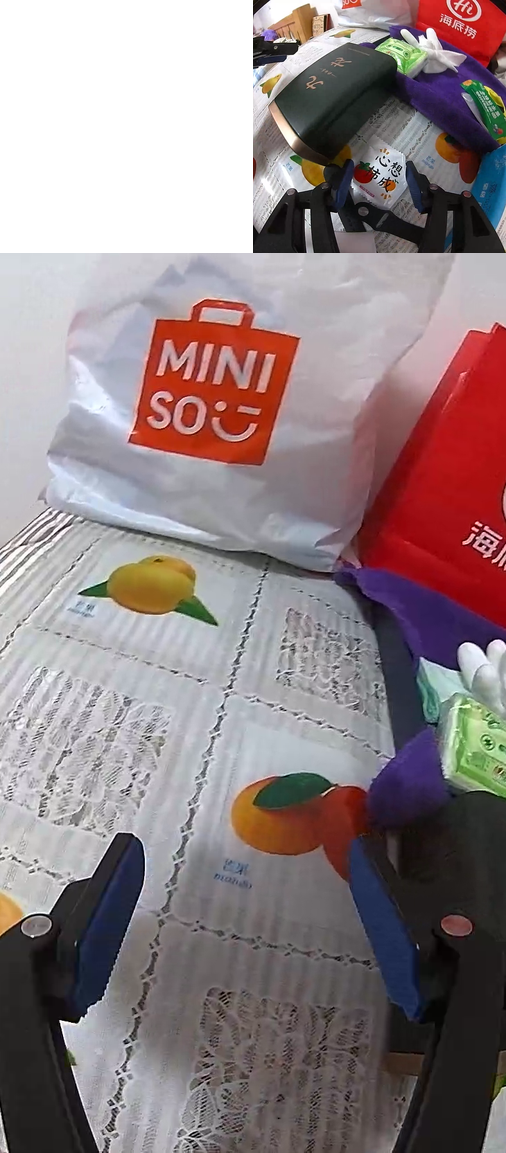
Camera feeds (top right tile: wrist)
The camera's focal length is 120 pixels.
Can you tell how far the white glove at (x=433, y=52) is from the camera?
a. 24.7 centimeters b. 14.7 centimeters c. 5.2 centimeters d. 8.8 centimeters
b
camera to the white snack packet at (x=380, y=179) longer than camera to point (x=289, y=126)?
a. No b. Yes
b
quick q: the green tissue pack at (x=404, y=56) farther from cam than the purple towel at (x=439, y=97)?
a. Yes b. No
a
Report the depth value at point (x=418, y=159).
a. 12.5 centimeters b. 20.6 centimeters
a
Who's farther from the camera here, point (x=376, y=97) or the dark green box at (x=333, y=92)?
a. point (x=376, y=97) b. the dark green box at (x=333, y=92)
a
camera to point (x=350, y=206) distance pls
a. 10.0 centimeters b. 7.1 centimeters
a
